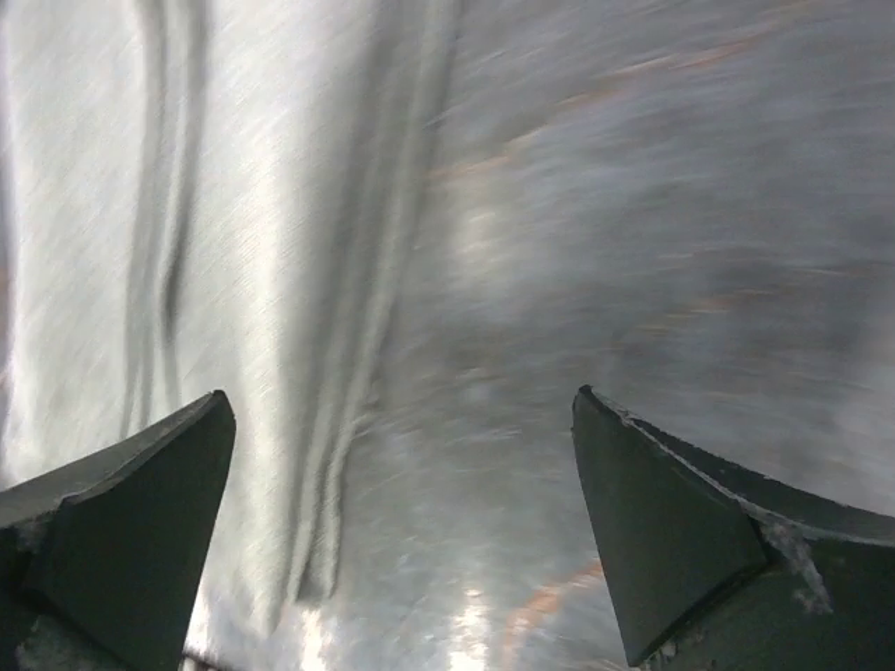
the cloth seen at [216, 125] axial distance ahead of gripper: 0.10 metres
